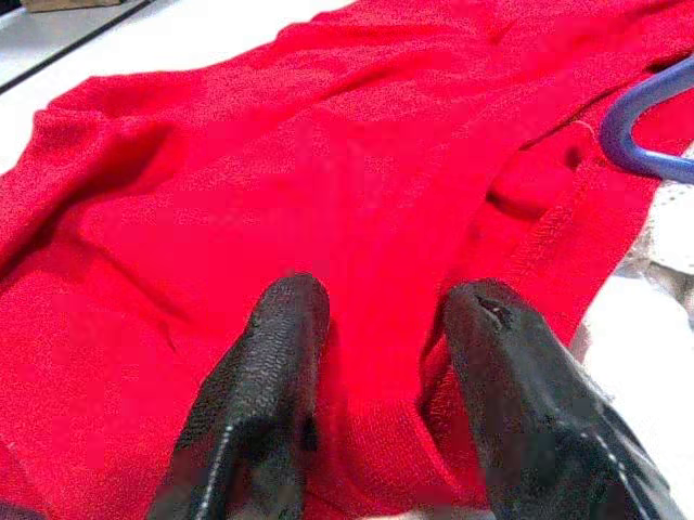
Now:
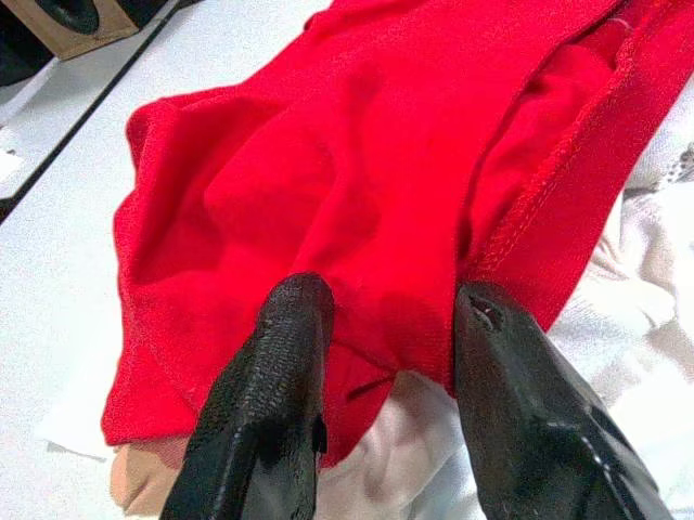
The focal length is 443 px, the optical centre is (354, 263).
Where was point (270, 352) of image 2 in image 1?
on the gripper
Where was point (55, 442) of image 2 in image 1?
out of view
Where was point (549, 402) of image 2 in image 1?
on the gripper
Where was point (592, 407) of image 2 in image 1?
on the gripper
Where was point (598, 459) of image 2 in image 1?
on the gripper
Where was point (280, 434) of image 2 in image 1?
on the gripper
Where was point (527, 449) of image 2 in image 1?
on the gripper
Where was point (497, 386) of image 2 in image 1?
on the gripper
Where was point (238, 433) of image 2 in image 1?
on the gripper
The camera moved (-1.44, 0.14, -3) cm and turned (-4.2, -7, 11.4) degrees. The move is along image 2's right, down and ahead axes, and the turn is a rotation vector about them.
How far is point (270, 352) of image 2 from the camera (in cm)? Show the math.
Same point in image 1: it moves with the camera, so can't triangulate
Estimated depth: about 6.8 cm
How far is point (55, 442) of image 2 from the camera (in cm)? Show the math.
Same point in image 1: out of view, so can't triangulate
Estimated depth: about 25.5 cm
